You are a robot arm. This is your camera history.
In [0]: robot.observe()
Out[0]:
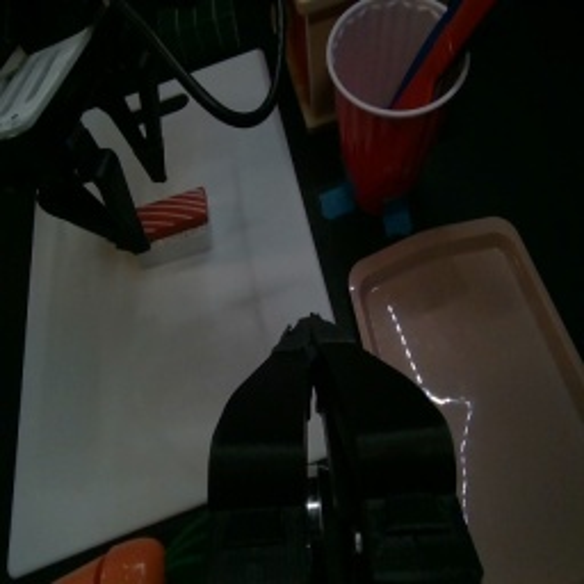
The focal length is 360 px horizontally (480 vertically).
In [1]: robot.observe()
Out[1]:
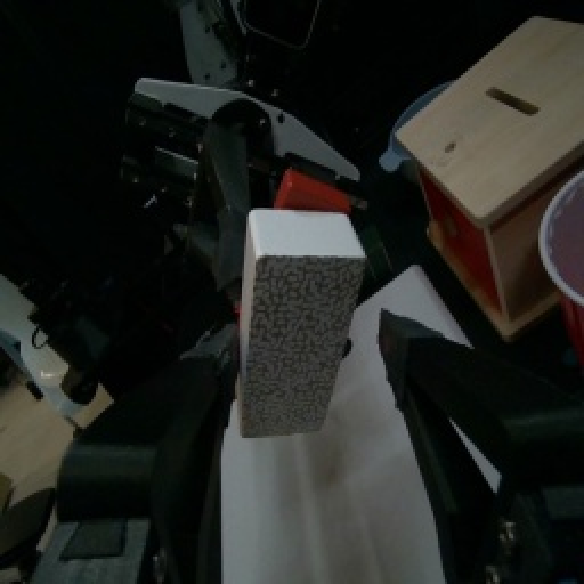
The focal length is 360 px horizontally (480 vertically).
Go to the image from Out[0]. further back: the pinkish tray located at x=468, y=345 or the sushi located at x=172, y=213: the sushi
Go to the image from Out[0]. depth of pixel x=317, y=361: 12 cm
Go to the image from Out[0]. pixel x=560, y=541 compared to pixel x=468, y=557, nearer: pixel x=468, y=557
